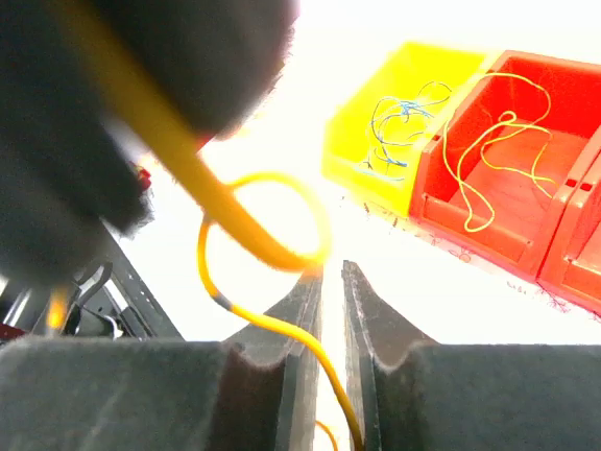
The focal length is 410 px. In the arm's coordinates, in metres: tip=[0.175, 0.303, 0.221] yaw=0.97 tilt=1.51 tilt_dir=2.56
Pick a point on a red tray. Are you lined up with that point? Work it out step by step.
Red tray: at (592, 95)
Going straight down, the gripper lands at: (436, 386)
Offset right in the picture ≈ 0.175 m
Offset up in the picture ≈ 0.217 m
Picture right, in the arm's axes = (cos(yaw), sin(yaw)) = (cos(0.97), sin(0.97)) = (0.565, 0.825)
Picture up, in the arm's axes = (-sin(yaw), cos(yaw)) = (-0.825, 0.565)
Move = offset right · picture right + offset up · picture up = 0.175 · (0.565, 0.825) + 0.217 · (-0.825, 0.565) = (-0.080, 0.267) m
Target = tip + move = (0.175, 0.303) + (-0.080, 0.267) = (0.095, 0.570) m
Length of the move = √((-0.080)² + 0.267²) = 0.279 m
Lined up (within 0.02 m)? 0.279 ≥ 0.02, so no
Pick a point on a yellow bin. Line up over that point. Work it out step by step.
Yellow bin: at (415, 65)
Going straight down, the gripper lands at: (436, 386)
Offset right in the picture ≈ 0.031 m (measured parallel to the ground, though from here the point appears left of the landing spot)
Offset up in the picture ≈ 0.342 m
Picture right, in the arm's axes = (cos(yaw), sin(yaw)) = (cos(0.97), sin(0.97)) = (0.565, 0.825)
Picture up, in the arm's axes = (-sin(yaw), cos(yaw)) = (-0.825, 0.565)
Move = offset right · picture right + offset up · picture up = 0.031 · (0.565, 0.825) + 0.342 · (-0.825, 0.565) = (-0.265, 0.219) m
Target = tip + move = (0.175, 0.303) + (-0.265, 0.219) = (-0.090, 0.522) m
Length of the move = √((-0.265)² + 0.219²) = 0.344 m
Lined up to begin with (within 0.02 m)? 0.344 ≥ 0.02, so no
